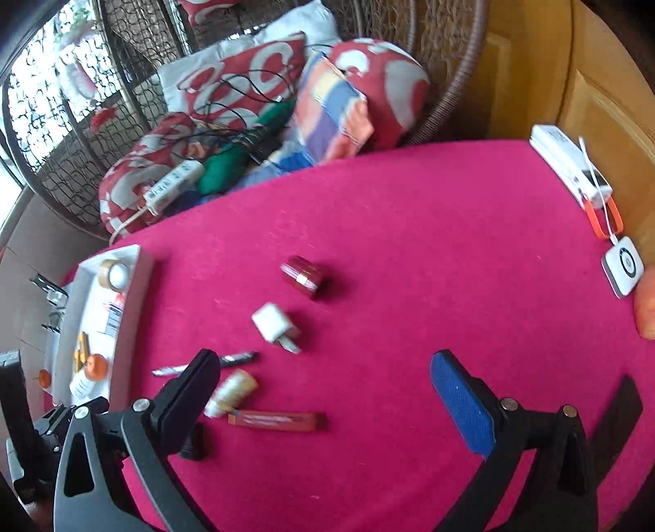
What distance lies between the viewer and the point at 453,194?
0.828 feet

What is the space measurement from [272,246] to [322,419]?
18.6cm

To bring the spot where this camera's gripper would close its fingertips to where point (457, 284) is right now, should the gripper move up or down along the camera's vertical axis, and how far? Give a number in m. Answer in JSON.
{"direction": "up", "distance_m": 0.029}

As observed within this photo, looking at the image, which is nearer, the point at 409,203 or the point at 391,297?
the point at 391,297

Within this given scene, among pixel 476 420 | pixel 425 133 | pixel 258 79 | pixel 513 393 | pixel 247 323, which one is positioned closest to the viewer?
pixel 476 420

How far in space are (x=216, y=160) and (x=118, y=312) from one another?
31.5cm

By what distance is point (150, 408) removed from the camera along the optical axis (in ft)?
0.203

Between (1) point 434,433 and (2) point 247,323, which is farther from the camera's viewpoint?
(2) point 247,323

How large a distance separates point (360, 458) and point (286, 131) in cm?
55.8

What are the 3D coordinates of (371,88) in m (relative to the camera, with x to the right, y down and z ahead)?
(0.056, -0.228, 0.241)

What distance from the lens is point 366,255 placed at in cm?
24.5

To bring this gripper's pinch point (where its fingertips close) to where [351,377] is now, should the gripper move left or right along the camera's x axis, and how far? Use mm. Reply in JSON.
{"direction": "right", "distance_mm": 21}

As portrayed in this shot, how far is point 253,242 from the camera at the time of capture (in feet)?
0.946

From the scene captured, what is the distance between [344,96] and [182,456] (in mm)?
456

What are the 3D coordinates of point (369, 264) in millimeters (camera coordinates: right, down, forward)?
(42, -11, 240)

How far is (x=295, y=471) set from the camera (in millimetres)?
168

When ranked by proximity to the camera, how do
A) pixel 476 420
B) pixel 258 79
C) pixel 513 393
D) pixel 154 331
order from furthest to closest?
1. pixel 258 79
2. pixel 154 331
3. pixel 513 393
4. pixel 476 420

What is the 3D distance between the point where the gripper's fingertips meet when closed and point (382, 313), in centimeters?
10.0

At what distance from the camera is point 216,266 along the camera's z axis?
287mm

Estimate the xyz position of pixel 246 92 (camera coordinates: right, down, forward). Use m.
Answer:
(-0.207, -0.487, 0.514)

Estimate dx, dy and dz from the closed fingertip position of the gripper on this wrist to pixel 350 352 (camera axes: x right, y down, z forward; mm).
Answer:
(20, 29, 78)

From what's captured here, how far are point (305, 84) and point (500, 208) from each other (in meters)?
0.428

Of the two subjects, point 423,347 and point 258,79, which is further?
point 258,79

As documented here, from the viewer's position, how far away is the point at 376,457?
0.528ft

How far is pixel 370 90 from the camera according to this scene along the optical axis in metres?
0.242

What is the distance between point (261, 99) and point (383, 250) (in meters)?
0.563

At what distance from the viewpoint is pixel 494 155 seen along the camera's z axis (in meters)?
0.265
